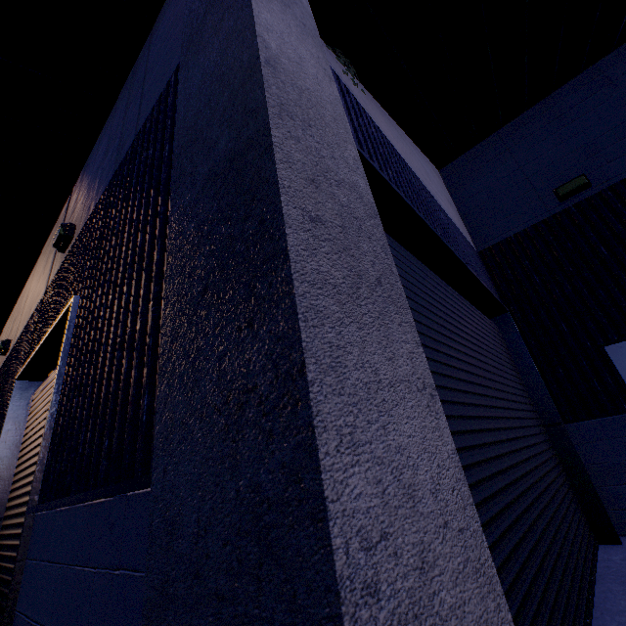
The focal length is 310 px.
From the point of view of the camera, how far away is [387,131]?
419cm

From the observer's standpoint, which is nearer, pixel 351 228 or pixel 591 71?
pixel 351 228

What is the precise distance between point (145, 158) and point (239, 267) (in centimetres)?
270

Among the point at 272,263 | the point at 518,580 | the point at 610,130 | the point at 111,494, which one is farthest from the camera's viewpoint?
the point at 610,130

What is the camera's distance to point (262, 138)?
1019 mm

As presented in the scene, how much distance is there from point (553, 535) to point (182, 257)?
12.6 ft

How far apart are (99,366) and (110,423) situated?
610 mm

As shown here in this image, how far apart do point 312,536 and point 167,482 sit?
0.56m

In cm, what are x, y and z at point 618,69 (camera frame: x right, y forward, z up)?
(557, 570, 443)

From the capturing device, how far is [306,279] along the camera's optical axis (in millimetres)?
789

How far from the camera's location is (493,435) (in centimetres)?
272

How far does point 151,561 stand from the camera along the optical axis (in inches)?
33.8

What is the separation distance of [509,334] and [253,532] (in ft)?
19.9

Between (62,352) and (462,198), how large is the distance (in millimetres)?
7731

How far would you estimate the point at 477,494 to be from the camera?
6.45ft

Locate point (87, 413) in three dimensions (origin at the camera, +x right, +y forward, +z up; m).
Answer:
(-1.58, 2.20, -0.70)

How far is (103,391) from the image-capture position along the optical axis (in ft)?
6.84

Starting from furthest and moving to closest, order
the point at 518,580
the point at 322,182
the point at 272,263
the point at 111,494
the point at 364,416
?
the point at 518,580, the point at 111,494, the point at 322,182, the point at 272,263, the point at 364,416

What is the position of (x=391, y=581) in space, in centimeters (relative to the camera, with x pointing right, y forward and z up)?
(15, 58, -50)

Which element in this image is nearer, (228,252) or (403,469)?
(403,469)

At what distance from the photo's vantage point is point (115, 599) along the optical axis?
1317 millimetres

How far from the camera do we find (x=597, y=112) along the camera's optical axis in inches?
227

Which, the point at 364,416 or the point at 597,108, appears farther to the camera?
the point at 597,108
